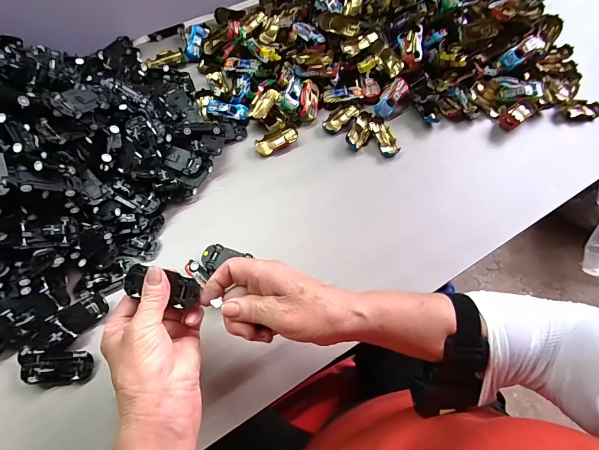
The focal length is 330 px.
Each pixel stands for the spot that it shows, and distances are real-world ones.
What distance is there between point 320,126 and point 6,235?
401mm

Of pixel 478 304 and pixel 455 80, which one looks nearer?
pixel 478 304

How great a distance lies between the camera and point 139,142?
41.8 cm

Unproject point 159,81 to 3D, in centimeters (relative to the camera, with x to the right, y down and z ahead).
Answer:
(-21.8, -22.3, 52.1)

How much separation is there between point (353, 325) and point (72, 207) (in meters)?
0.33

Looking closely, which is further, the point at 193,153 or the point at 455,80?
the point at 455,80

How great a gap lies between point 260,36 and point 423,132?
1.036ft

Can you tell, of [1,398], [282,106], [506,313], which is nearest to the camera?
[506,313]

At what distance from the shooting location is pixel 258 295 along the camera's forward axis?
288 mm

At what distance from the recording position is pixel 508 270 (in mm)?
1181

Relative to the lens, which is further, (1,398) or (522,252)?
(522,252)

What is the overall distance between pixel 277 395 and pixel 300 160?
0.30 m

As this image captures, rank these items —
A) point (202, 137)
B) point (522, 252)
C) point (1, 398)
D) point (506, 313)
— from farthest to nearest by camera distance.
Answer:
point (522, 252)
point (202, 137)
point (1, 398)
point (506, 313)

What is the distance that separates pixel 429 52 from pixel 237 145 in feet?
1.08

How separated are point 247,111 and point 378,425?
43.5 cm

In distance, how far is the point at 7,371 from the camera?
34.8 cm

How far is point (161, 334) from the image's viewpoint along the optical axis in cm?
26.5

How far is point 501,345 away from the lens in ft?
0.92

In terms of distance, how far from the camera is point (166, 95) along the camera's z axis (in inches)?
20.09

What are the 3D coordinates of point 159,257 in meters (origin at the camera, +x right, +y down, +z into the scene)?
(-0.173, 0.041, 0.415)

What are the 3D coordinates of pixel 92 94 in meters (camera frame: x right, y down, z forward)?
(-0.252, -0.159, 0.407)

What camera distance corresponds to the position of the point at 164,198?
0.43 meters

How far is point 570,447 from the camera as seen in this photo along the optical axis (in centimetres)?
18.8
